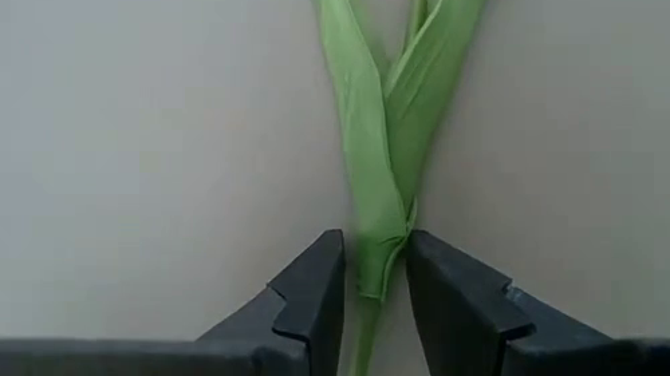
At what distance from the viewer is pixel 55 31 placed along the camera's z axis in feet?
0.343

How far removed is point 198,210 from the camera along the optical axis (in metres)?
0.102

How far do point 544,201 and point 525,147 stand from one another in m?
0.014

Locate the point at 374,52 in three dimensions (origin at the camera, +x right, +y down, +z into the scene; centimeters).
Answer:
(0.9, -3.2, 10.3)

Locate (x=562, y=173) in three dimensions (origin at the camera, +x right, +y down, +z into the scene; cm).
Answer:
(5.6, -0.4, 10.7)

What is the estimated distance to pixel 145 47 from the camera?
0.105 meters

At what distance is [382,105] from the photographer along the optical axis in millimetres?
100

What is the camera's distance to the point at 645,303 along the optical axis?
0.105 metres

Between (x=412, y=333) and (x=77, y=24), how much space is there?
0.110m

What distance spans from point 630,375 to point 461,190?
0.229 ft

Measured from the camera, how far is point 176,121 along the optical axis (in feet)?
0.340

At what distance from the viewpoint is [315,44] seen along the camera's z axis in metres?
0.104

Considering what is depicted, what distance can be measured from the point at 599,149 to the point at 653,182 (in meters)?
0.016

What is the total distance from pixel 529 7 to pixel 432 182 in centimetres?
5.3

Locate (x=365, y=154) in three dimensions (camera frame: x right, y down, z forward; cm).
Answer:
(0.7, -0.8, 10.0)

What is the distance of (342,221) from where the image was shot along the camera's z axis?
0.329ft

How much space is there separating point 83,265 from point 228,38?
0.208ft

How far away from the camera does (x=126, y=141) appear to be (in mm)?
103
